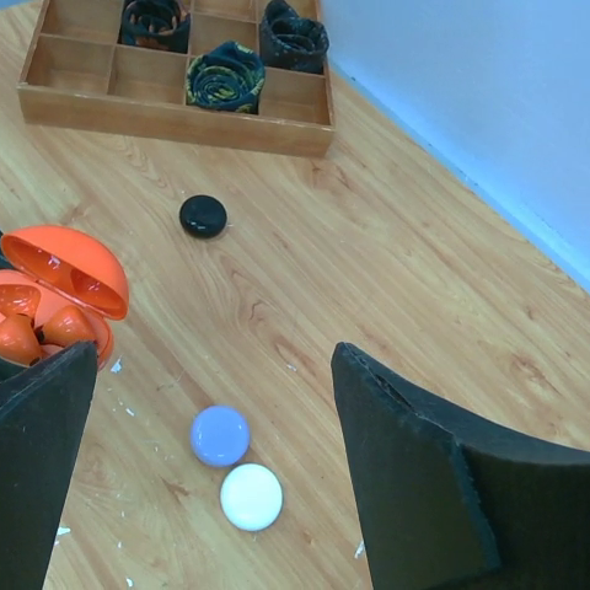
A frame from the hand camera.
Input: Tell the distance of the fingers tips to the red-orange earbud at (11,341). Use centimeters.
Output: 6.2 cm
